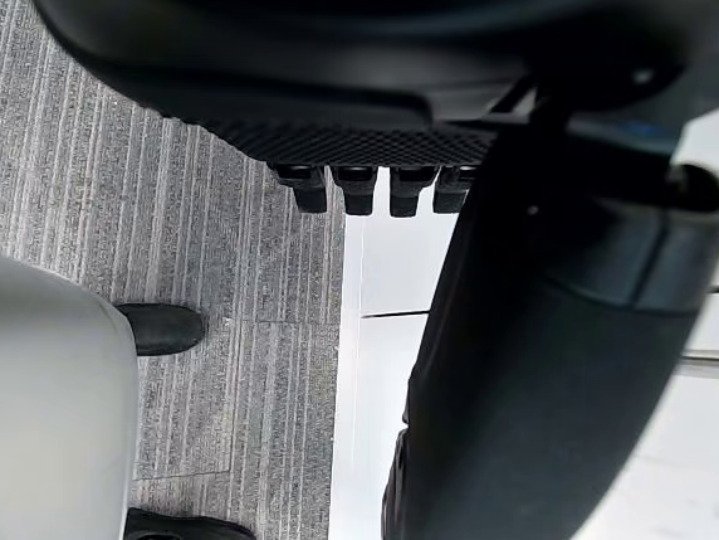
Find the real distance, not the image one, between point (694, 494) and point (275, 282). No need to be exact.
roughly 54 centimeters
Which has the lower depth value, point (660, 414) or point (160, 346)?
Point (660, 414), it seems.
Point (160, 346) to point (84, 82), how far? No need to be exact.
About 39 centimeters, straight-line.
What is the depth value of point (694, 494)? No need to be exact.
I'd estimate 15 centimeters.
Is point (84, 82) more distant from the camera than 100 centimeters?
No.
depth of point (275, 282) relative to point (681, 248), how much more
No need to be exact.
Depth difference is 56 centimeters.
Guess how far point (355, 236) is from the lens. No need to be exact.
I'd say 60 centimeters.
